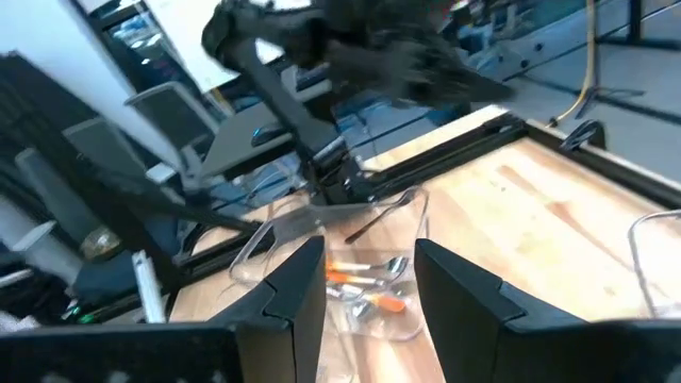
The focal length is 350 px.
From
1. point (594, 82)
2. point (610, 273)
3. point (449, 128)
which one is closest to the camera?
point (610, 273)

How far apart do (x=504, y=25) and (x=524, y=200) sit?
3.225 meters

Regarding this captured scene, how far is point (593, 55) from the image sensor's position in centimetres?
222.2

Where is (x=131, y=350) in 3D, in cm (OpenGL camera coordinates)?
(-2.2, -1.6, -3.5)

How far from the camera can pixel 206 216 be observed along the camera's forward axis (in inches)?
24.28

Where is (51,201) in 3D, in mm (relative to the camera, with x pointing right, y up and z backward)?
(-1424, -52, -1642)

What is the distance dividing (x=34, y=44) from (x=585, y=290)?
3.671 m

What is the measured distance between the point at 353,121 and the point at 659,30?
8.319ft

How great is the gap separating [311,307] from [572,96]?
113.16 inches

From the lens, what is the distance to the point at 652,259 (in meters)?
0.362

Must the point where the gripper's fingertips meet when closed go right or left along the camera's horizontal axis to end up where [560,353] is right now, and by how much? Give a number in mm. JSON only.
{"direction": "right", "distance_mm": 19}

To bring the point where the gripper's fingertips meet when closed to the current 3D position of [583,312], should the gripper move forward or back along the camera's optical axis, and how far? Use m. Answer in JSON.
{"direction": "forward", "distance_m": 0.237}

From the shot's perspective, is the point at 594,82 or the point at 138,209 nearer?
the point at 138,209

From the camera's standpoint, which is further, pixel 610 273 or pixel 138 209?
pixel 138 209

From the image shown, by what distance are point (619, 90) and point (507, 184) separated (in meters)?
2.336

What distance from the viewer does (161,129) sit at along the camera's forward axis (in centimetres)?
206.2

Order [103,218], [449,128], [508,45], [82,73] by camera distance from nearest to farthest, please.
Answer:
[103,218], [449,128], [82,73], [508,45]

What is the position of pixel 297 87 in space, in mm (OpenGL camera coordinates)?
(-143, 297, -993)

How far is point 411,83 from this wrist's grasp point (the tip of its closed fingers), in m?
0.267

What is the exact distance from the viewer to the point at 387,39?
353mm

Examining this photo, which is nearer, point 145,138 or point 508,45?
point 145,138

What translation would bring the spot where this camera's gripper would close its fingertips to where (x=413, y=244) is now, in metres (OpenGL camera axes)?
(0.090, -0.062, -0.413)

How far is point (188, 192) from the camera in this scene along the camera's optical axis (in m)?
2.201

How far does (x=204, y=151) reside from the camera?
214.1 centimetres

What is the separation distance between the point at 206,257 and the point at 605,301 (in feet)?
2.120

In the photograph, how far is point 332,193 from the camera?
0.634 metres

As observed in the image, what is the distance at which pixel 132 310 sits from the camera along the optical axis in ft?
2.202
